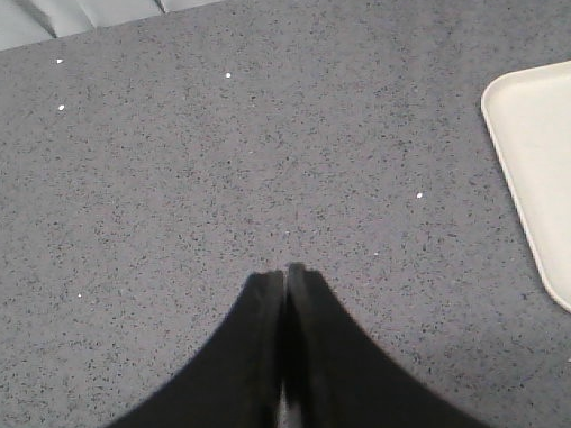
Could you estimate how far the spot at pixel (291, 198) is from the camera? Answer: Depth: 0.474 metres.
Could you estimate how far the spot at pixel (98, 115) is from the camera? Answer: Depth: 0.575 metres.
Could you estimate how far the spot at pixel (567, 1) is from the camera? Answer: Depth: 0.512 metres.
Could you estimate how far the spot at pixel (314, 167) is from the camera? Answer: Depth: 0.484 metres.
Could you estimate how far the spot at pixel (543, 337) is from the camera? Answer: Depth: 0.376 metres.
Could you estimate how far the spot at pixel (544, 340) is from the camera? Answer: Depth: 0.375 metres.
